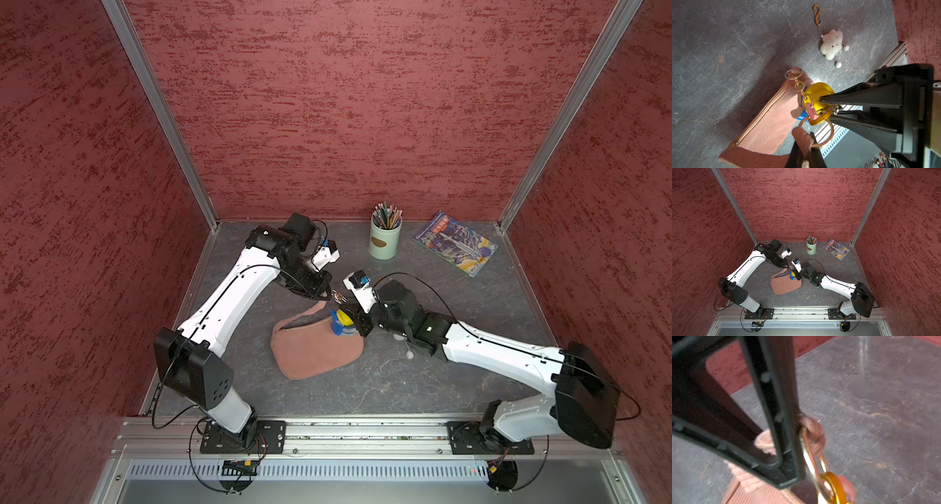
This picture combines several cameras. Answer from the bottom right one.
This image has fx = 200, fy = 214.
straight-line distance the orange clip at pixel (x=839, y=502) to the surface at (x=680, y=391) - 2.9 inches
straight-line distance the surface at (x=769, y=434) to the surface at (x=753, y=435) - 0.5 inches
straight-line distance the surface at (x=848, y=359) to the surface at (x=831, y=387) - 4.4 inches
straight-line distance the surface at (x=892, y=423) to the surface at (x=864, y=383) - 5.1 inches
